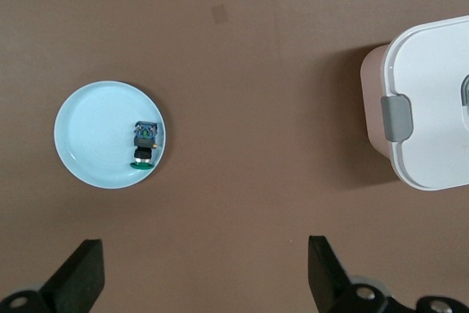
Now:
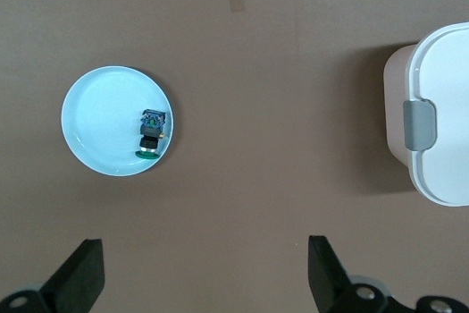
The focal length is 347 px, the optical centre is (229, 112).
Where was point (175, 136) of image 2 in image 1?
[168, 145]
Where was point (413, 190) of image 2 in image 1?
[396, 179]
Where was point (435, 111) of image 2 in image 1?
[410, 104]
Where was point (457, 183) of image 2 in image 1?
[435, 169]
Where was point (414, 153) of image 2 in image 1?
[394, 144]
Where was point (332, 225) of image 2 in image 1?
[325, 220]
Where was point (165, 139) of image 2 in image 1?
[159, 148]
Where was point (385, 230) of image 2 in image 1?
[372, 220]
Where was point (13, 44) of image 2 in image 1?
[1, 65]
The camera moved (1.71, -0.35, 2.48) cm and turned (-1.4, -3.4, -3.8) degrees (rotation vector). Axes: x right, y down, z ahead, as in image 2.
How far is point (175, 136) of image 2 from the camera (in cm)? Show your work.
In image 1: (168, 145)
Lens distortion: small
Corrected for the turn = (168, 145) rotated by (1.4, 3.4, 3.8) degrees = (187, 133)
Disparity in x = 187 − 175 = 12 px
Pixels from centre = 187 − 229 = -42 px
Depth = (focal length × move right − pixels from centre × move ahead) ÷ disparity = (347 × 1.71 − (-42) × 2.48) ÷ 12 = (593.37 − (-104.16)) ÷ 12 = 697.53 ÷ 12 = 58.1 cm
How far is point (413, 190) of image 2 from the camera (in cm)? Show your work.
In image 1: (396, 179)
Lens distortion: small
Corrected for the turn = (396, 179) rotated by (1.4, 3.4, 3.8) degrees = (416, 184)
Disparity in y = 184 − 190 = -6 px, too small to triangulate
Depth ≈ 60.4 cm
